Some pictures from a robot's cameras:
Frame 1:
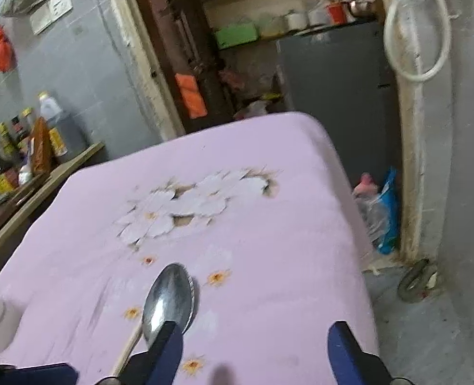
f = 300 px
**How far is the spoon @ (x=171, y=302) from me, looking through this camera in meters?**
0.17 metres.

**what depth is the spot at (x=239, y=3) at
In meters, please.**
1.78 metres.

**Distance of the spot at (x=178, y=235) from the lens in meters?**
0.26 metres.

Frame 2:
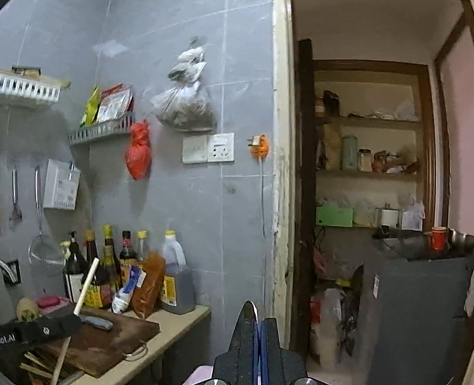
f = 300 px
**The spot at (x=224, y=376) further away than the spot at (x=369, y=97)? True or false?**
False.

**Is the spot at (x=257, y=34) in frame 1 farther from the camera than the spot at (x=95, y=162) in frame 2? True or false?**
True.

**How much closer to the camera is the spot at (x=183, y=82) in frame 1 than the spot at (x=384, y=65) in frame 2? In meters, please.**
0.28 metres.

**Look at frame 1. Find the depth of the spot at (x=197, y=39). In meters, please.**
1.47 metres.

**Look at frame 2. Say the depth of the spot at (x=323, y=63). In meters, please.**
1.98 metres.

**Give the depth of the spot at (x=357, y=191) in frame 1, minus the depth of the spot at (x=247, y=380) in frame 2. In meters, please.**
1.14 metres.

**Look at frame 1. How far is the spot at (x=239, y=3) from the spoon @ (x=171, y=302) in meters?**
2.14 metres.

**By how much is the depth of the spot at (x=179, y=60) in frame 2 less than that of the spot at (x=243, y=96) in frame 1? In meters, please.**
1.10 metres.

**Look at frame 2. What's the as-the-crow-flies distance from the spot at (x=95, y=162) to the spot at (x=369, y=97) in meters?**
1.87 metres.

